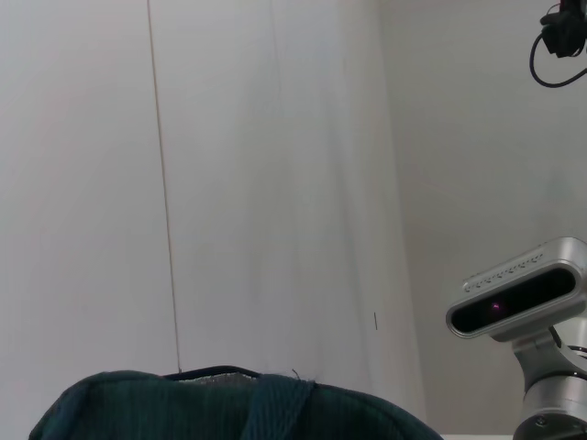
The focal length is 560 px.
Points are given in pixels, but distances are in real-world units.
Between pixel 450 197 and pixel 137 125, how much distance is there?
3.861ft

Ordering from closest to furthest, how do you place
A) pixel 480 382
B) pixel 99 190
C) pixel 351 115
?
pixel 99 190 < pixel 351 115 < pixel 480 382

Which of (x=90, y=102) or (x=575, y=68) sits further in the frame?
(x=575, y=68)

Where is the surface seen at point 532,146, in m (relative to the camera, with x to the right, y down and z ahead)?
(0.667, -0.209, 1.536)

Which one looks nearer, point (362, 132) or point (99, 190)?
point (99, 190)

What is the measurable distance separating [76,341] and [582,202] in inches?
53.70

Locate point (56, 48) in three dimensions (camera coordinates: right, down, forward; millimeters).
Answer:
(-226, -171, 553)

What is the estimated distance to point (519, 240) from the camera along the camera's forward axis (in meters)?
1.537

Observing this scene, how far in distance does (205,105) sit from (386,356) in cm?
84.6

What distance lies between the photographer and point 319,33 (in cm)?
122.7

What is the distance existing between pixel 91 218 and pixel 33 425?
0.649 ft

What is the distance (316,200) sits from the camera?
3.577 ft

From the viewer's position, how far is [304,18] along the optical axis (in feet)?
3.778

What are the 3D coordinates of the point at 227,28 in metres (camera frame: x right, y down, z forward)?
(-0.092, -0.297, 0.859)

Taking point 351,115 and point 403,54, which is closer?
point 351,115

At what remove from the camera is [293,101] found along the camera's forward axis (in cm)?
105.3

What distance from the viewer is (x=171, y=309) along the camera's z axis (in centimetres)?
65.9

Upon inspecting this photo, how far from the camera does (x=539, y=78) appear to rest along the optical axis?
1540mm

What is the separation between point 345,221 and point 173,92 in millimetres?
598

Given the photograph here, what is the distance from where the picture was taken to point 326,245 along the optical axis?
110.6 centimetres

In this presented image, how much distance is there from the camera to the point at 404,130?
1699mm

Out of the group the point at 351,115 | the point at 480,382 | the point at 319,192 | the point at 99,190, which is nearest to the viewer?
the point at 99,190

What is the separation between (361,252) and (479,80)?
2.236 feet
